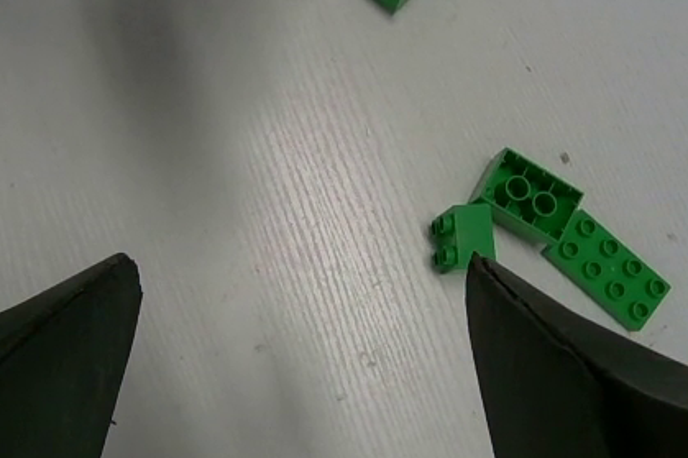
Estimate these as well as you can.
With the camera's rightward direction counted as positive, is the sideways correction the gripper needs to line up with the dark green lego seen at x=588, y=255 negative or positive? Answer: Positive.
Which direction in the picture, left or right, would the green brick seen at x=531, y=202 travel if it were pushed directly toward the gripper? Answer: Left.
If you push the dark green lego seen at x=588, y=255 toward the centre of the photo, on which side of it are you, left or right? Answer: Right.
